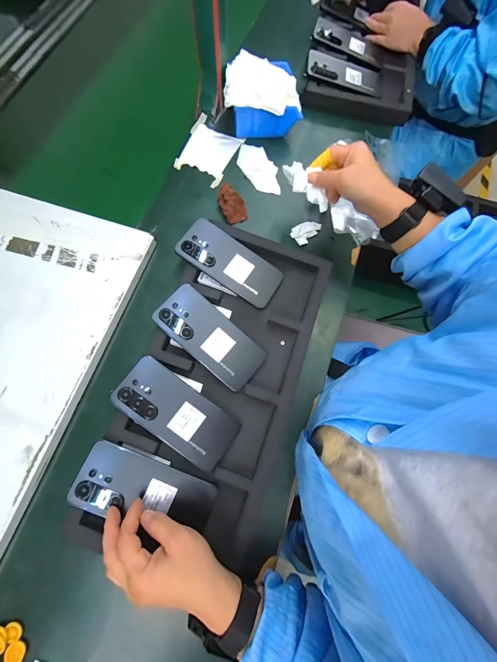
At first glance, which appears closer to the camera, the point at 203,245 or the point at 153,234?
the point at 203,245

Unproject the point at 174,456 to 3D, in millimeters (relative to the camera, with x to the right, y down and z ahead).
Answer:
(-99, 168, 380)

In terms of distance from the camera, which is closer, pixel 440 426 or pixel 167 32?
pixel 440 426

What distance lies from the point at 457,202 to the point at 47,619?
2.414 ft

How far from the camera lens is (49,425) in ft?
1.266

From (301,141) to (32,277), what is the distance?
0.571 m

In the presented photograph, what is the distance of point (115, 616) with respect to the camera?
356 millimetres

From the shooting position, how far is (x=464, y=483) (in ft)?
0.623

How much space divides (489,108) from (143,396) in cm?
86.4

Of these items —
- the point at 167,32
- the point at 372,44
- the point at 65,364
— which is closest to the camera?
the point at 65,364

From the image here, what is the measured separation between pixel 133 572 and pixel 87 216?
20.00 inches

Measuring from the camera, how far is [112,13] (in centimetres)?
101.5

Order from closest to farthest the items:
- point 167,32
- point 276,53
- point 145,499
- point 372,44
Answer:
point 145,499 → point 372,44 → point 276,53 → point 167,32

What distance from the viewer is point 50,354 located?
1.363 ft

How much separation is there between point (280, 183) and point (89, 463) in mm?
557

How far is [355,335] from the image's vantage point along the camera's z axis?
1133mm

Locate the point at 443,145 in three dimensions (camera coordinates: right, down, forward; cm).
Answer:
(53.1, -50.5, 76.9)

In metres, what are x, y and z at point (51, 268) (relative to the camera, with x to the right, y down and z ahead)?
(-0.318, -0.101, 0.458)

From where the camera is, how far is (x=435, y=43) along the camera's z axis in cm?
57.6

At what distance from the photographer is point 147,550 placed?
29.6 centimetres

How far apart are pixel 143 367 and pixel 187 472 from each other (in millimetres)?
151

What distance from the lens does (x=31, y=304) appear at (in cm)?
43.9

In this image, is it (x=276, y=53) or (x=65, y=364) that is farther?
(x=276, y=53)
